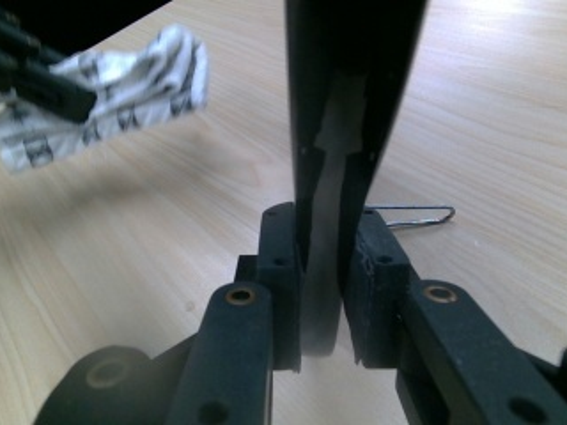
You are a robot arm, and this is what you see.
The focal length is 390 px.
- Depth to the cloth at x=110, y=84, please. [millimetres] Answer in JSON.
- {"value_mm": 232}
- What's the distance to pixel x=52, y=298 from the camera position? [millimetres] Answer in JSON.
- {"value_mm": 244}
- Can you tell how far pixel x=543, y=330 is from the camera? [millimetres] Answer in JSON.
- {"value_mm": 173}
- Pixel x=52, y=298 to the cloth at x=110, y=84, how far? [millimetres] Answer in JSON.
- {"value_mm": 140}
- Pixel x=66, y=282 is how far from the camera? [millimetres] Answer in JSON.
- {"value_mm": 250}
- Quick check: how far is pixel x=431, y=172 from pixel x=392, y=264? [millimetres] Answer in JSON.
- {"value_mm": 186}
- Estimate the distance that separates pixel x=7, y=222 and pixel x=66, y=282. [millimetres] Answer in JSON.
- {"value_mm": 100}
